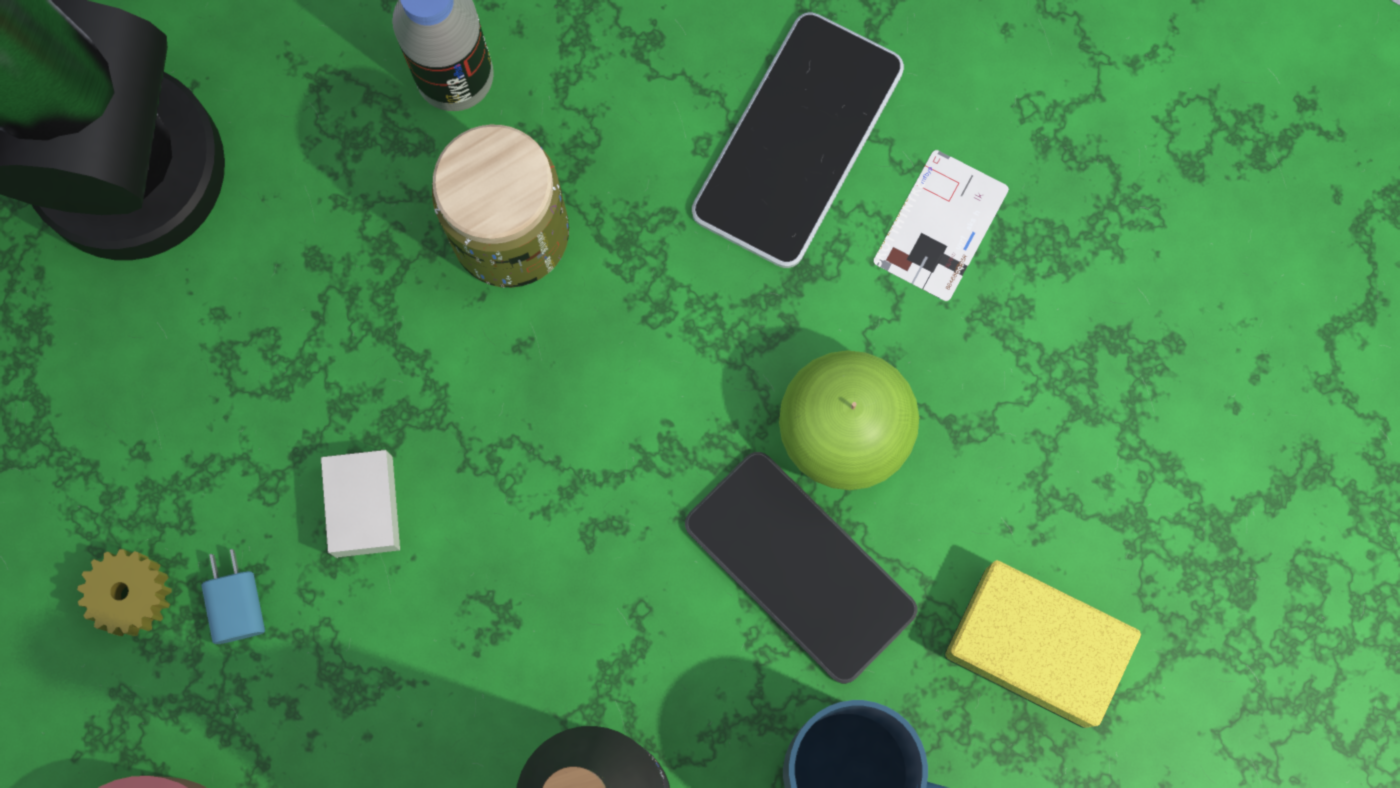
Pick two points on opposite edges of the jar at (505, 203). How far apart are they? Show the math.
Actual size ≈ 7.2 cm
Endpoints: (442, 225), (559, 186)
Apparent size = sqrt((559 - 442)^2 + (225 - 186)^2) = 123 px
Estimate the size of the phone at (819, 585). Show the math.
Actual size ≈ 14.2 cm
Endpoints: (718, 484), (883, 649)
Apparent size = sqrt((883 - 718)^2 + (649 - 484)^2) = 233 px
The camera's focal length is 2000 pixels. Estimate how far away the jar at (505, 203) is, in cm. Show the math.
Depth = focal length * actual size / apparent size = 2000 * 7.2 / 123 = 117.1 cm
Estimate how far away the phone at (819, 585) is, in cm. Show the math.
Depth = focal length * actual size / apparent size = 2000 * 14.2 / 233 = 121.9 cm
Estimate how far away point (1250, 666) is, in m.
1.22
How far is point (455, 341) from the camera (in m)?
1.26
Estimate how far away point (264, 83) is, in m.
1.30
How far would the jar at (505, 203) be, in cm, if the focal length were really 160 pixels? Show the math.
Depth = focal length * actual size / apparent size = 160 * 7.2 / 123 = 9.4 cm
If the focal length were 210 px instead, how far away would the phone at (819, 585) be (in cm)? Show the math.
Depth = focal length * actual size / apparent size = 210 * 14.2 / 233 = 12.8 cm
